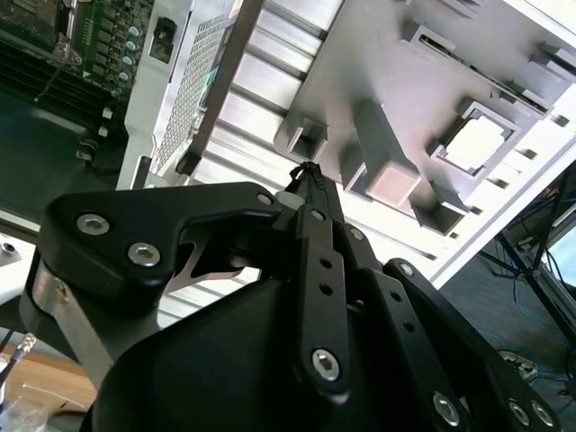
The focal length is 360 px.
pixel (262, 162) camera range:
39.0 centimetres
pixel (459, 36) or pixel (219, 220) farther away:
pixel (459, 36)
far object pixel (72, 178) vs pixel (40, 277):
pixel (72, 178)
